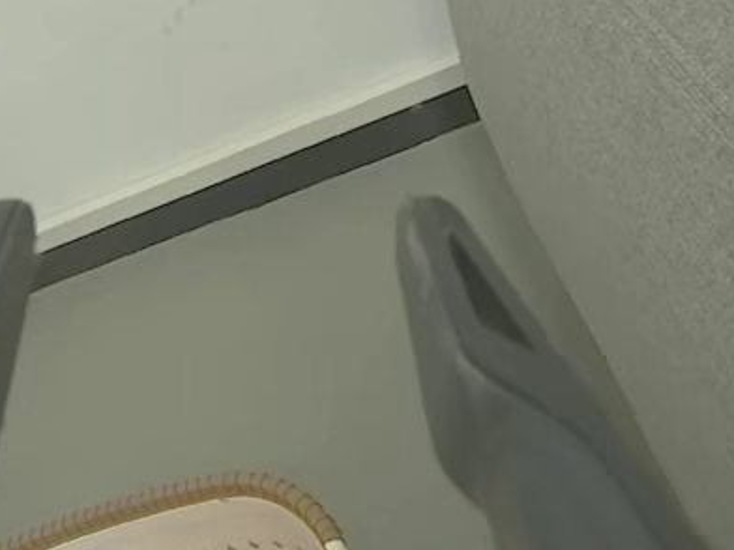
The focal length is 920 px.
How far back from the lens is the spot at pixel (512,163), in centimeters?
Around 50.6 cm.
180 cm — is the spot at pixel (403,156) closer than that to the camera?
Yes.
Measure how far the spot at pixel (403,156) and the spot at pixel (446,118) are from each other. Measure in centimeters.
Around 4.9 cm.
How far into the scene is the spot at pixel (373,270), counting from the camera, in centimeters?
Around 73.0 cm.
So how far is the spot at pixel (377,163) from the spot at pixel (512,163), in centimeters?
Around 30.6 cm.
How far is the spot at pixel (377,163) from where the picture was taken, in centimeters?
Around 80.2 cm.
